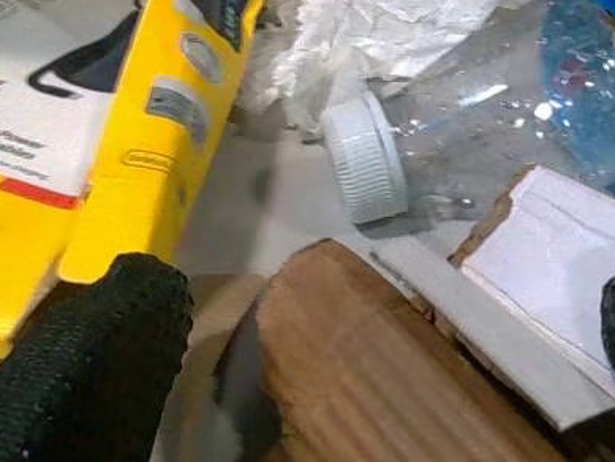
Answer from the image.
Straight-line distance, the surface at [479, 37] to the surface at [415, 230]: 2.0 inches.
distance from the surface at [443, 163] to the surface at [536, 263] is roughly 1.4 inches
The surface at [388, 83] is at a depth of 8.0 inches.
